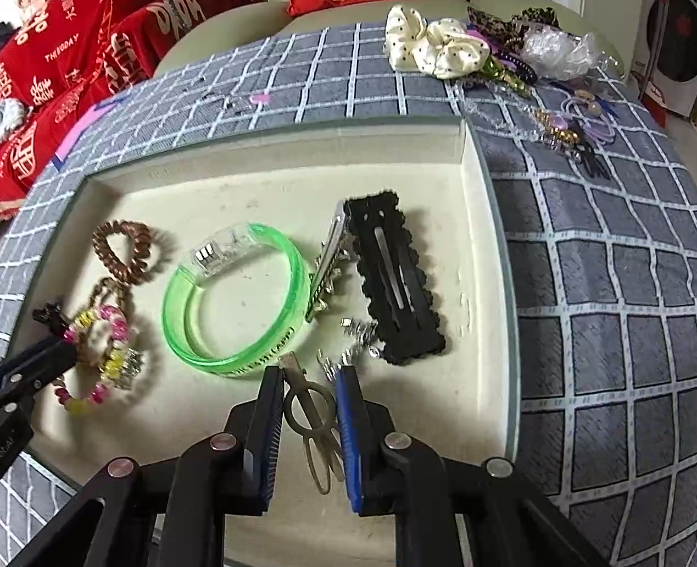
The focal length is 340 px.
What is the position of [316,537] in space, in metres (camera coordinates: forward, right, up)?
(0.109, -0.010, -0.103)

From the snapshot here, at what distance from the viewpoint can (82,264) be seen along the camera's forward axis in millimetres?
201

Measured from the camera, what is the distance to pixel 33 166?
855mm

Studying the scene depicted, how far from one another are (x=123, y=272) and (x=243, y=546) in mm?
167

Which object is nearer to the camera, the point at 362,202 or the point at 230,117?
the point at 362,202

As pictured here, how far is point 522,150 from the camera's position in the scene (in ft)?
0.610

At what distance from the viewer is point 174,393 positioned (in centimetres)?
14.5

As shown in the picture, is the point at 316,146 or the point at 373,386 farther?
the point at 316,146

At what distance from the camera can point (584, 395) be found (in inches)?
4.66

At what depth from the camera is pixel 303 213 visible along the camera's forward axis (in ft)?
0.604

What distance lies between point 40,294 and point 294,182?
205 millimetres

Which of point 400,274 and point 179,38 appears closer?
point 400,274

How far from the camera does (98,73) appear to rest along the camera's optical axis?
0.728 m

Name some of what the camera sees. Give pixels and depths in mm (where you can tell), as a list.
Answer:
- grey checked cloth (619, 302)
- green bangle (234, 297)
- thin metal hair clip (310, 419): 119 mm
- black scalloped barrette (394, 281): 149 mm
- cream scrunchie (432, 44): 214 mm

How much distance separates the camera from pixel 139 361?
155mm

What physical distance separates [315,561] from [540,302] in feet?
0.484

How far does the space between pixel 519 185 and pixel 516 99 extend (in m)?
0.099

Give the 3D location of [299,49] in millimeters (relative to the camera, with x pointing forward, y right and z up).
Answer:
(306, -46, 259)
